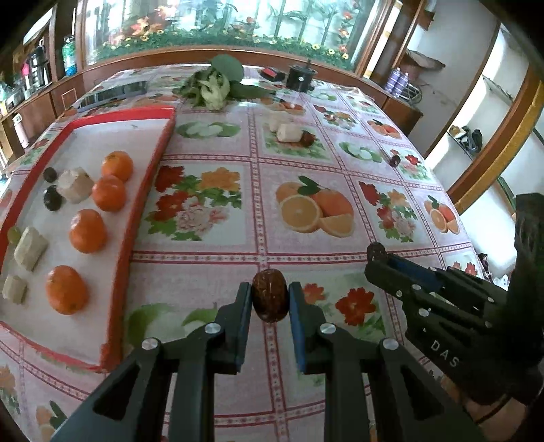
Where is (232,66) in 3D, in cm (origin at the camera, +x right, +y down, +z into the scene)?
(-7.4, -33.8, 31.6)

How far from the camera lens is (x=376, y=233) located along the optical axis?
0.213m

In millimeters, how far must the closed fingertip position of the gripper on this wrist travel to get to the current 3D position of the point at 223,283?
39

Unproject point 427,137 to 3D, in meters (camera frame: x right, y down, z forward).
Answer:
(1.156, -0.706, 1.075)

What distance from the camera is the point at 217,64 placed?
29.1 cm

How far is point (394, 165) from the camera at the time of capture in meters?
0.298

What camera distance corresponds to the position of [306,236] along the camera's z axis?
189mm

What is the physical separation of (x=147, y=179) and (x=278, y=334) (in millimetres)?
165

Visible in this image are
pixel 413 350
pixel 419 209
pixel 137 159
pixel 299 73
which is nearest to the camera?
pixel 413 350

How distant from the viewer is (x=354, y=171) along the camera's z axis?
0.868ft

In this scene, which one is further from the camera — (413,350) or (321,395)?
(413,350)

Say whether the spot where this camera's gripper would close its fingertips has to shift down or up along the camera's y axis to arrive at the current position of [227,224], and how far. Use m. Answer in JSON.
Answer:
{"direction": "up", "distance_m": 0.043}

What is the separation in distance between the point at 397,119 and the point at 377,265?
1.572m

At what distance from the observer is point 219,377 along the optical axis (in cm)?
11.2

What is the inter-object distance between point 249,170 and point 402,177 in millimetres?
259

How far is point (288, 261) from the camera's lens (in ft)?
0.560

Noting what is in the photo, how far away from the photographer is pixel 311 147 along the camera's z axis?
0.272 m

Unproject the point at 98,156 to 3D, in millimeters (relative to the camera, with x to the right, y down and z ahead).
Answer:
(-214, -98, 184)

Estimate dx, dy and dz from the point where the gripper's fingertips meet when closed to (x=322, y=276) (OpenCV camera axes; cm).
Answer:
(4.5, 0.1, 4.0)

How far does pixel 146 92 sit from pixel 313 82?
1.468 feet

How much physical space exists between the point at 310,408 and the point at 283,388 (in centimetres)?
2.8

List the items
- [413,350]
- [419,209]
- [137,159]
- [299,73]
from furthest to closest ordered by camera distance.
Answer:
[299,73] → [419,209] → [137,159] → [413,350]

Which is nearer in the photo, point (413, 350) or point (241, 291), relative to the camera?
point (241, 291)

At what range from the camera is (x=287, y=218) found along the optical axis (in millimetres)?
196

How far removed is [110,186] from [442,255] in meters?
0.395

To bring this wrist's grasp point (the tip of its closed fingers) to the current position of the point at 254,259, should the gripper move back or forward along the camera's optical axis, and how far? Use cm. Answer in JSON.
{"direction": "forward", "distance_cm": 3.5}

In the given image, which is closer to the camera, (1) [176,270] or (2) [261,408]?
(2) [261,408]
